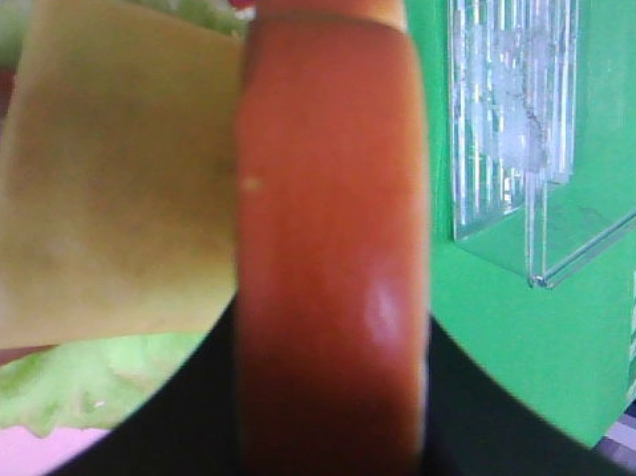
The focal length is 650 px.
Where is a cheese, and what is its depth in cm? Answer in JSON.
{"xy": [106, 232], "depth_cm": 14.8}
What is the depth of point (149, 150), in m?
0.151
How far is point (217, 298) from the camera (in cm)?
17.4
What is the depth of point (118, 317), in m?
0.159
